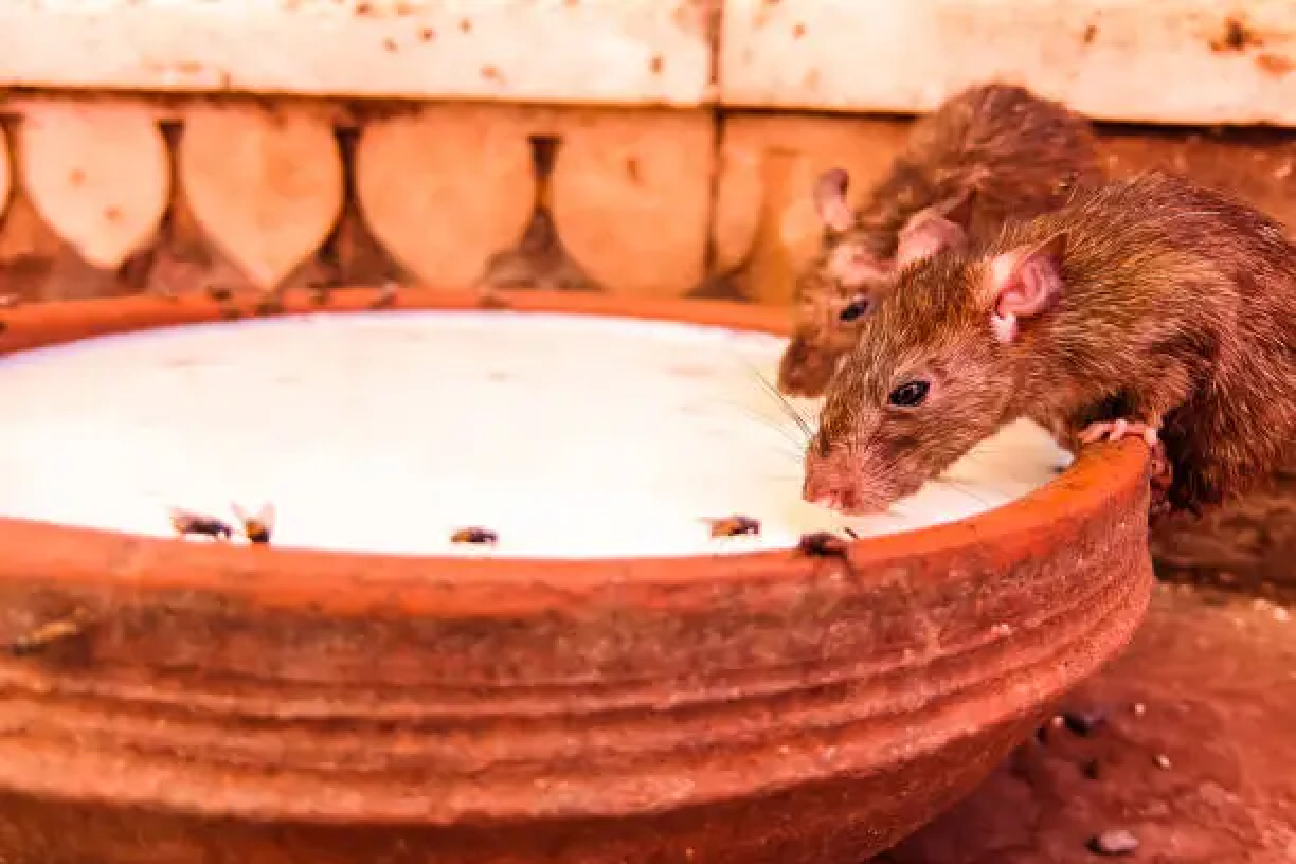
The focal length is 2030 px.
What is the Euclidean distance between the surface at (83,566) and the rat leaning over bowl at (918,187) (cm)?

23.5

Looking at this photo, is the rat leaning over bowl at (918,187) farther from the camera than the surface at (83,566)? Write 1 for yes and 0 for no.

1

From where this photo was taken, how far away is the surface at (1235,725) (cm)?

41.9

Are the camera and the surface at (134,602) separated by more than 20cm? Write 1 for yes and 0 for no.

1

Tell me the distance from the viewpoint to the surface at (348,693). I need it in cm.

25.8

